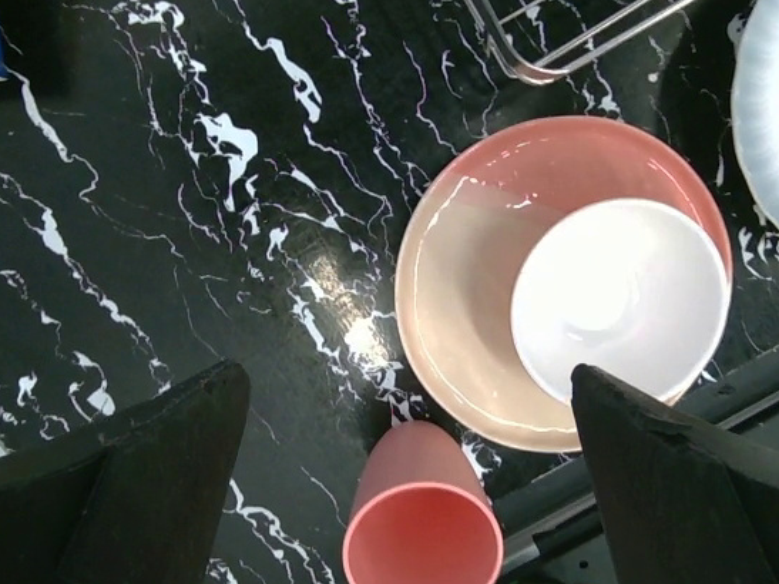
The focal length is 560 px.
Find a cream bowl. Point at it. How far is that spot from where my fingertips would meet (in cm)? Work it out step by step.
Where the fingertips would meet: at (412, 372), depth ≈ 14.9 cm
Cream bowl: at (620, 316), depth ≈ 34.8 cm
Forward = object depth − fingertip depth = 34.8 − 14.9 = 19.9 cm
Right of the fingertips ≈ 12.8 cm
Down from the fingertips ≈ -0.9 cm
Straight-line distance = √(forward² + right² + down²) = √(19.9² + 12.8² + (-0.9)²) = 23.7 cm
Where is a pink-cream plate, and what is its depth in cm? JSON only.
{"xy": [460, 309], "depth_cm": 34.6}
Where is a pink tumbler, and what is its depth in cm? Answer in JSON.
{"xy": [422, 551], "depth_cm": 30.7}
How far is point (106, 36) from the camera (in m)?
0.315
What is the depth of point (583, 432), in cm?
14.1
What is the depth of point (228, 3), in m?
0.314
